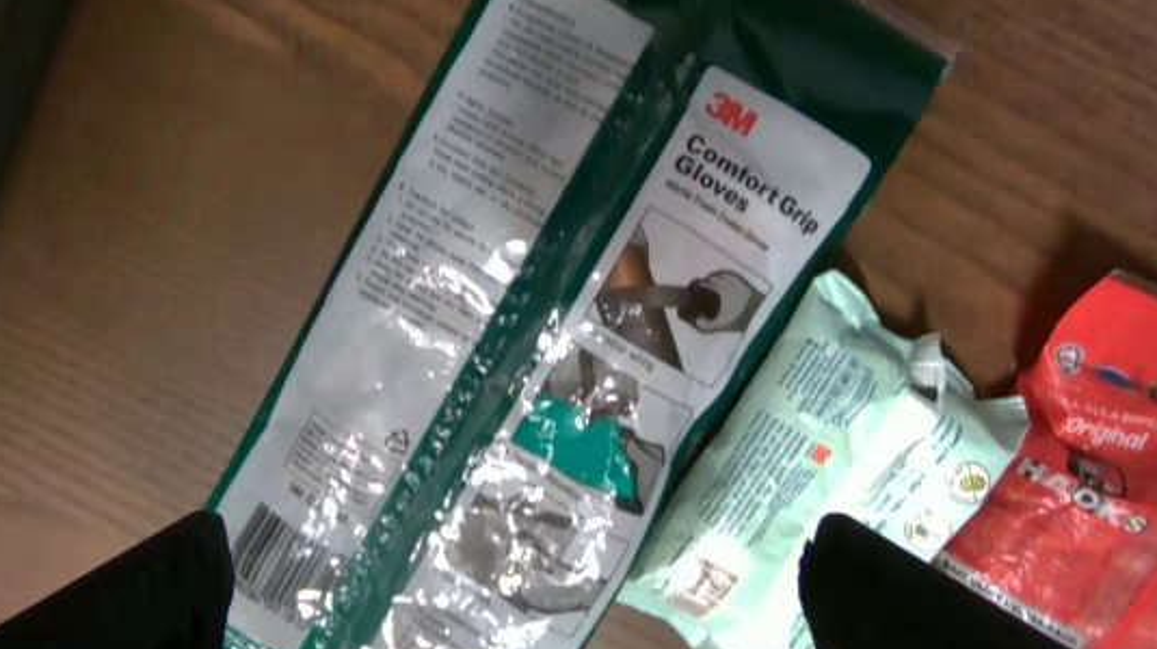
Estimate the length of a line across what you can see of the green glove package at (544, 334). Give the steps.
Actual size ≈ 12.7 cm
Endpoints: (361, 220), (701, 432)
Size in the image = sqrt((701 - 361)^2 + (432 - 220)^2) = 401 px
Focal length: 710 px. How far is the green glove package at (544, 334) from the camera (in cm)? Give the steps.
Depth = focal length * actual size / size in the image = 710 * 12.7 / 401 = 22.5 cm
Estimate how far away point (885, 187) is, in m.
0.227
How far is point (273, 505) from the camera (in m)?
0.235
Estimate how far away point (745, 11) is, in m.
0.214
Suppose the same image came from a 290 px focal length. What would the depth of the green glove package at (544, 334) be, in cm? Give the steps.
Depth = focal length * actual size / size in the image = 290 * 12.7 / 401 = 9.2 cm
